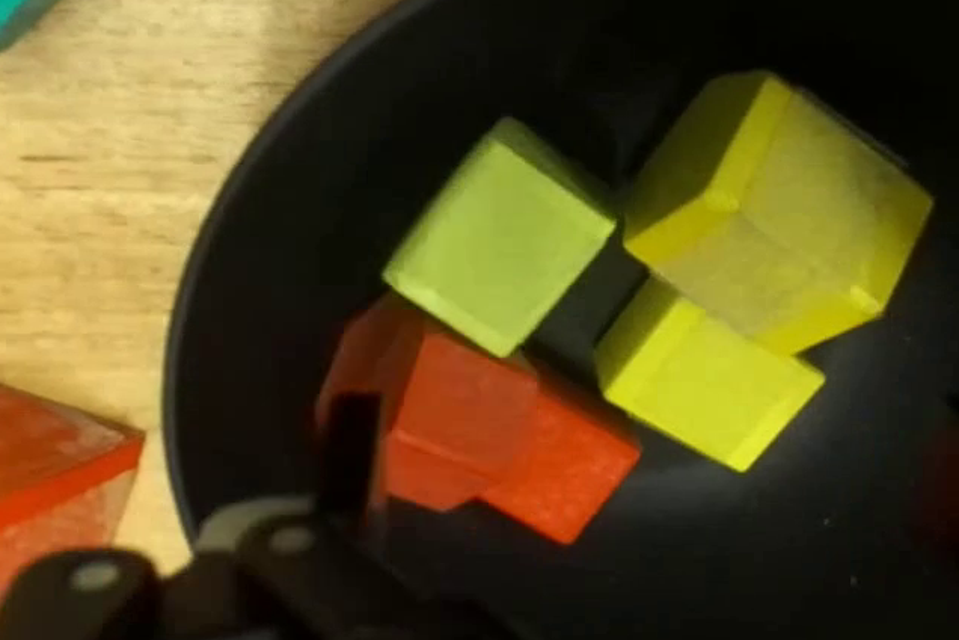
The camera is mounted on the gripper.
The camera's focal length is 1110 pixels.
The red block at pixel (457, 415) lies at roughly 20.8 cm from the camera.
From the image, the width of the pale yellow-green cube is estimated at 3.7 cm.
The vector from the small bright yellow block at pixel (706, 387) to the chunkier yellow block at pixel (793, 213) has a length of 4.6 cm.
